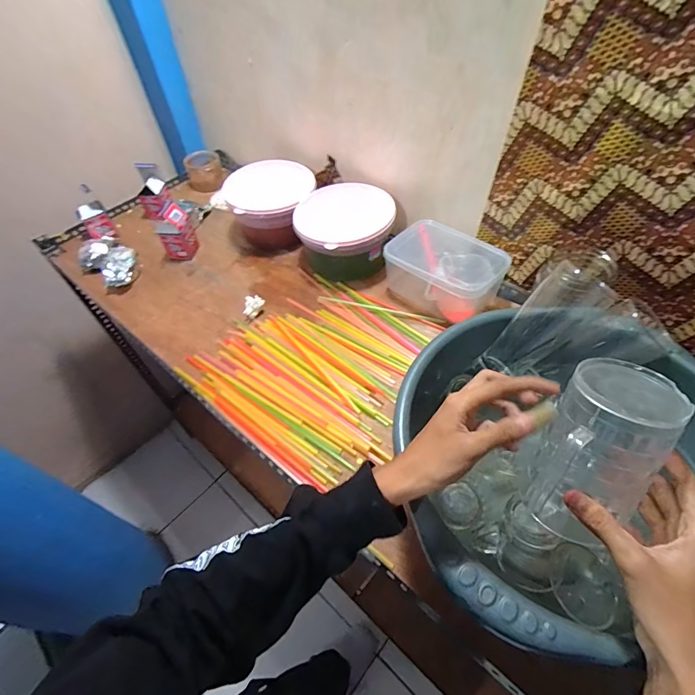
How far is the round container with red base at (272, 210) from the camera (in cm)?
88.6
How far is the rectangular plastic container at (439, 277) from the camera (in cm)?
71.8
